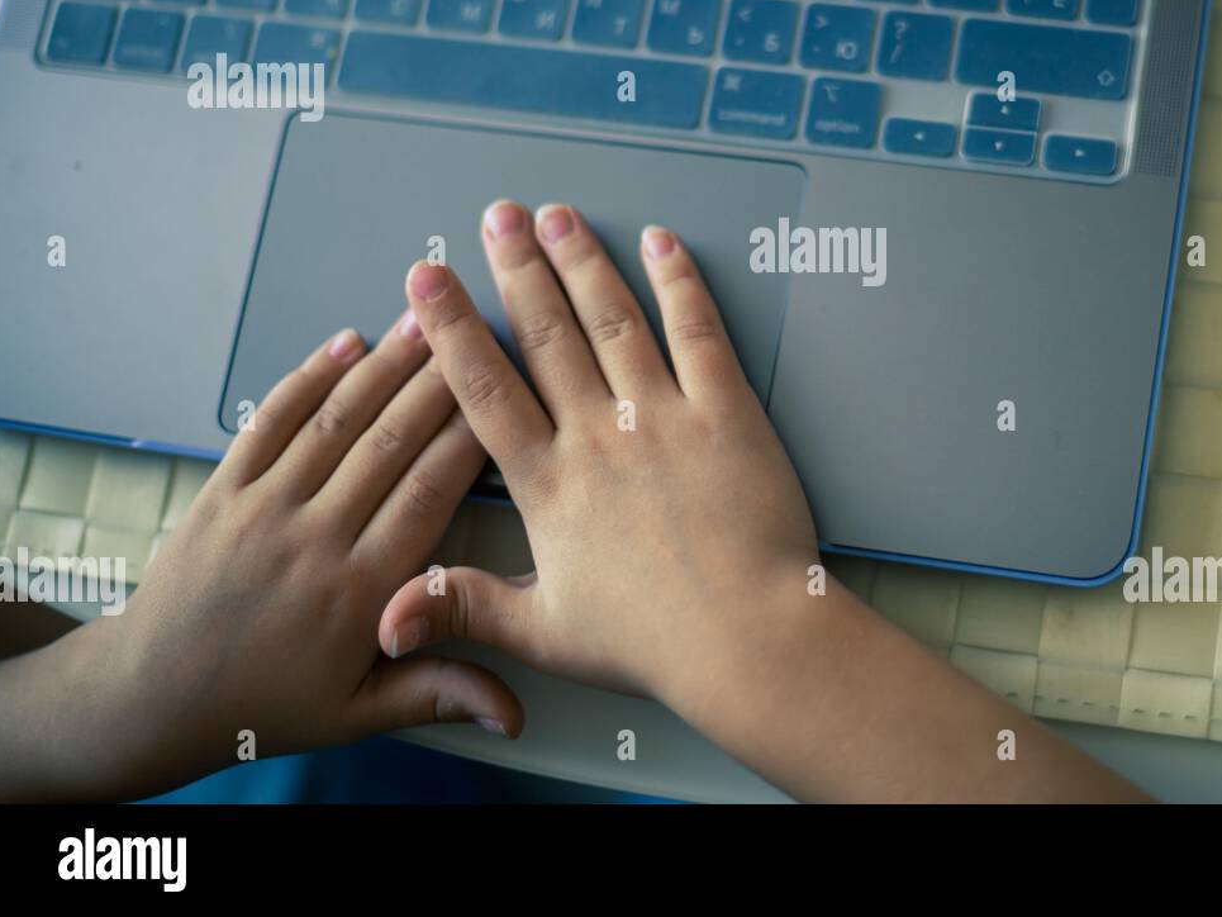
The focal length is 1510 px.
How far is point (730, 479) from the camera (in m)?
0.357
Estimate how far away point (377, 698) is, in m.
0.367
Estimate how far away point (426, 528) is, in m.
0.372
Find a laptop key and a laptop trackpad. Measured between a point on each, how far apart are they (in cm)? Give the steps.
Laptop key: pixel (527, 79), depth ≈ 38.3 cm
Laptop trackpad: pixel (441, 205), depth ≈ 38.0 cm
Offset in the image plane ≈ 3.9 cm
Depth offset = 38.3 − 38.0 = 0.3 cm
Straight-line distance = √(offset in the image plane² + depth offset²) = √(3.9² + 0.3²) = 3.9 cm
